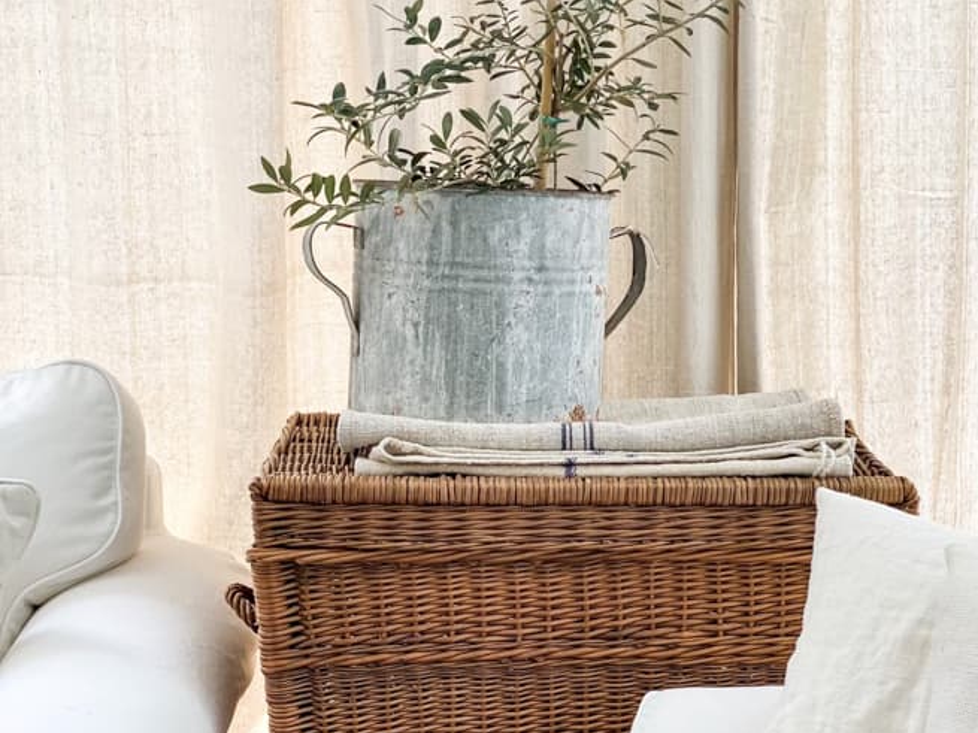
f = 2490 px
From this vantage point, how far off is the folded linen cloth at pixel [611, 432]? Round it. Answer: 8ft.
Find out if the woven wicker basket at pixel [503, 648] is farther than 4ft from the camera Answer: Yes.
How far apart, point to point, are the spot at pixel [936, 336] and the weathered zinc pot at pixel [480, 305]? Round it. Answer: 3ft.
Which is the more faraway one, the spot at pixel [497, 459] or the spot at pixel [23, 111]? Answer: The spot at pixel [23, 111].
